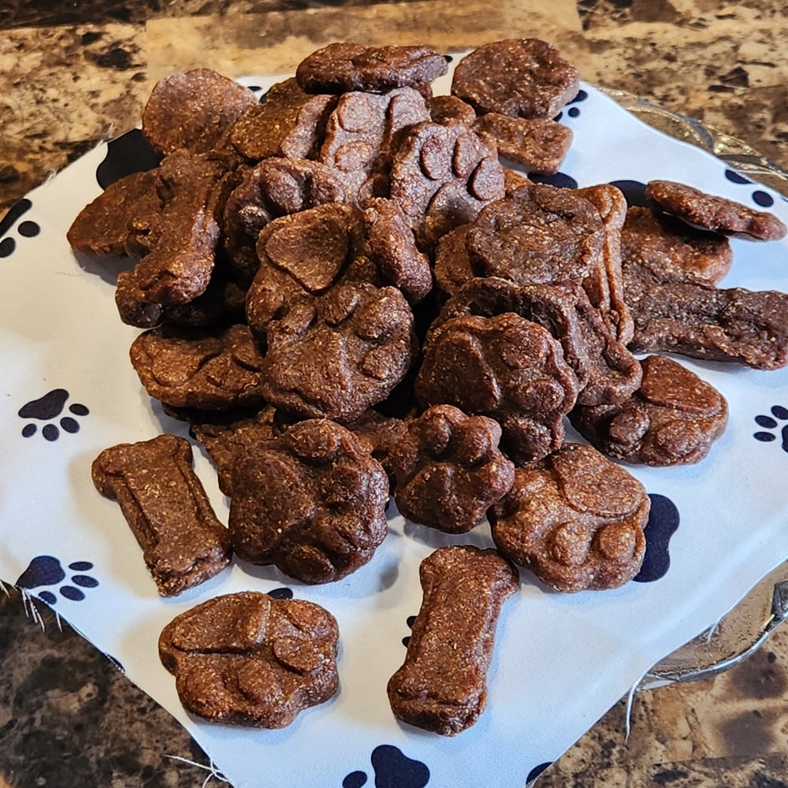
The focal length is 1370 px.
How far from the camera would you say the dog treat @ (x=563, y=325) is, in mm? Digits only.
355
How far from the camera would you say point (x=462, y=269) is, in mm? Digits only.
376
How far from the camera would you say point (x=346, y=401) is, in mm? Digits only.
359
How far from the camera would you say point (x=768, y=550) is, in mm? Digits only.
368
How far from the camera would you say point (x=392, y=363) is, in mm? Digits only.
363
